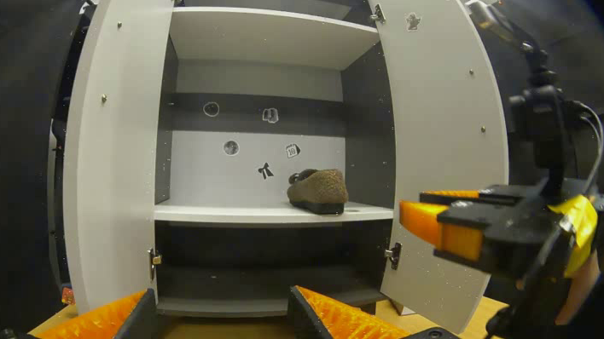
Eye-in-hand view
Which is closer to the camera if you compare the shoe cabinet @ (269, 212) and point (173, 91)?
the shoe cabinet @ (269, 212)
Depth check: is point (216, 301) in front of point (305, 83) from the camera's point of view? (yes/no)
yes
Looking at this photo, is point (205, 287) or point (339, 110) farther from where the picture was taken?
point (339, 110)
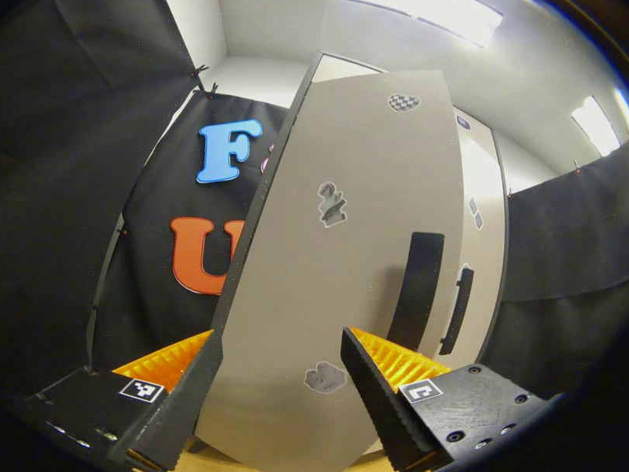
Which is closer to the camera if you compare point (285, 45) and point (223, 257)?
point (223, 257)
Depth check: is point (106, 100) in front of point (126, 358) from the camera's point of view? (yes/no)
yes
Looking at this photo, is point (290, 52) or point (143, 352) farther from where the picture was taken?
point (290, 52)
